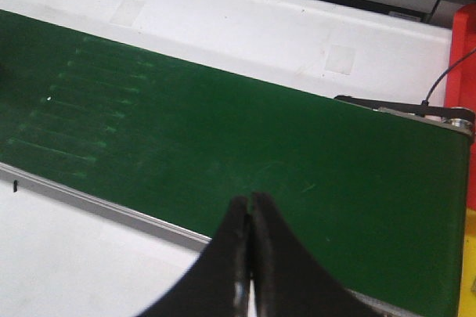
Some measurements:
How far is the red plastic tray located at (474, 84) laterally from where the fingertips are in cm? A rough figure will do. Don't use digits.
twenty-four centimetres to the right

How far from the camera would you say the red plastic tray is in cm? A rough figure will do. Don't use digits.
forty-two centimetres

